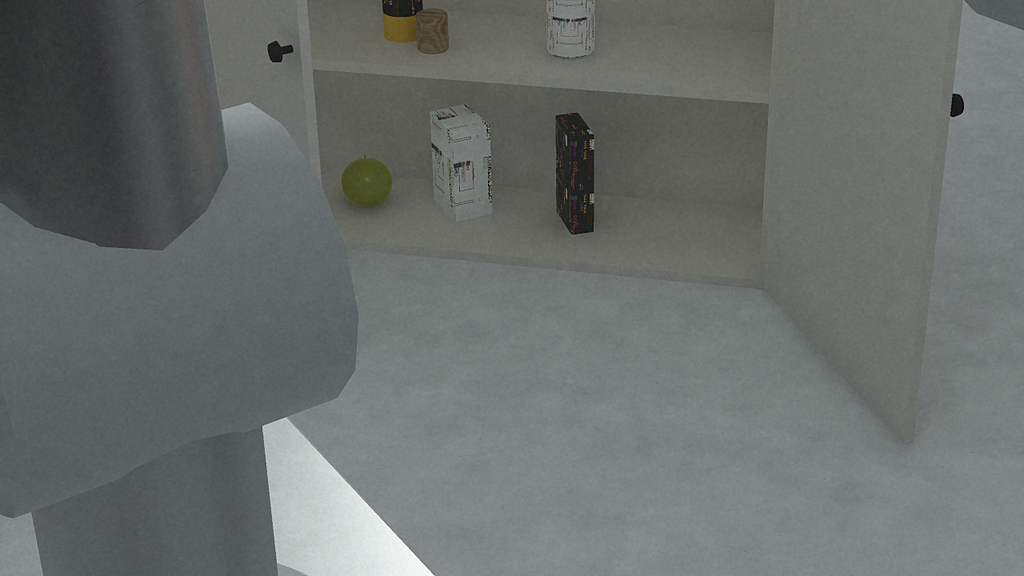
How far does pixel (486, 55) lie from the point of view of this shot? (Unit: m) roughly 2.57 m
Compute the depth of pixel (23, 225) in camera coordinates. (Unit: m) roughly 0.45 m
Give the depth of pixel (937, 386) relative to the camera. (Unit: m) roughly 2.35 m
